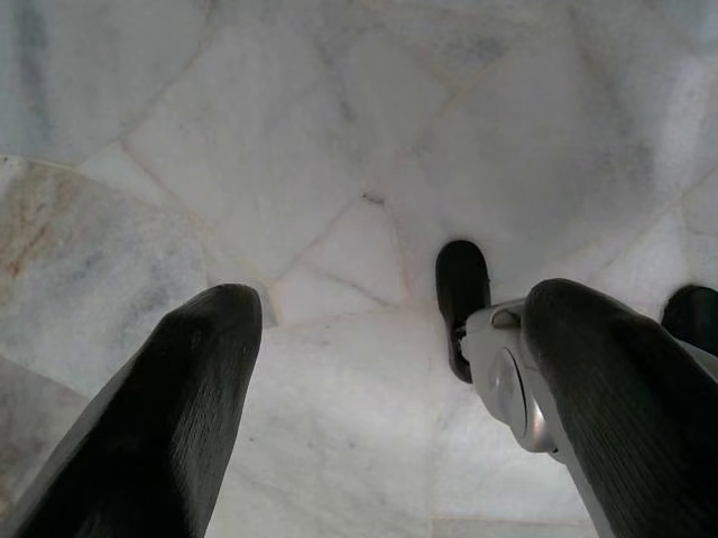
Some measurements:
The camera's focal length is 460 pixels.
The point at (534, 40) appears at a camera distance of 62.4 cm.
The point at (300, 252) has a depth from the camera of 67.1 cm.
The point at (374, 516) has a depth from the camera of 68.3 cm.
Relative to the camera, the point at (168, 71) sits at a depth of 68.1 cm.
